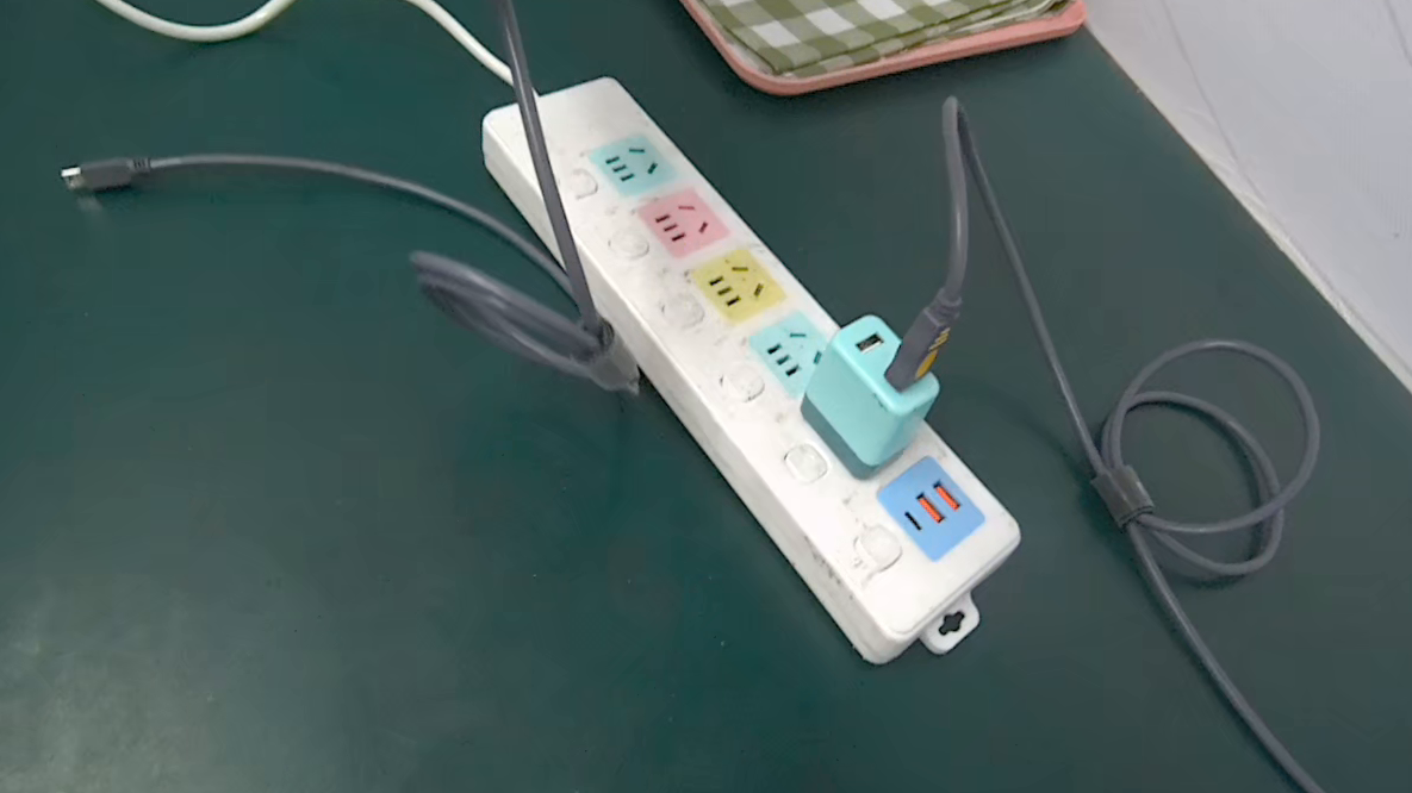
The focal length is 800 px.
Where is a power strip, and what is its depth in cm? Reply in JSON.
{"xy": [894, 542], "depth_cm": 31.4}
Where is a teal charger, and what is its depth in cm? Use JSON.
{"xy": [863, 412], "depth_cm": 31.2}
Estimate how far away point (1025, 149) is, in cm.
54.0
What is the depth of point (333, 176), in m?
0.396
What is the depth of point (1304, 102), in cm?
53.6
